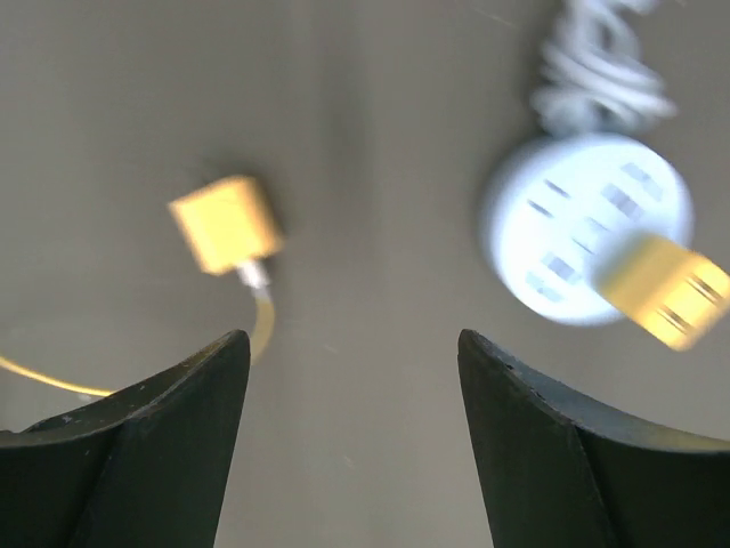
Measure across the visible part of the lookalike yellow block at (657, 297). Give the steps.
Physical span ≈ 4.1 cm
Opposite edges: (637, 324), (695, 252)
Apparent span = √((695 - 637)² + (324 - 252)²) = 92 px
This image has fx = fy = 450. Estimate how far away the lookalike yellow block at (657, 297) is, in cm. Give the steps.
Distance from the camera = focal length × physical span / apparent span = 450 × 4.1 / 92 = 20.1 cm
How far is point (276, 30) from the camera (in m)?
0.234
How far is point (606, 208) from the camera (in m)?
0.230
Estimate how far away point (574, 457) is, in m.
0.068
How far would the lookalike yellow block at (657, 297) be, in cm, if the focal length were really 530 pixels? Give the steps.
Distance from the camera = focal length × physical span / apparent span = 530 × 4.1 / 92 = 23.6 cm
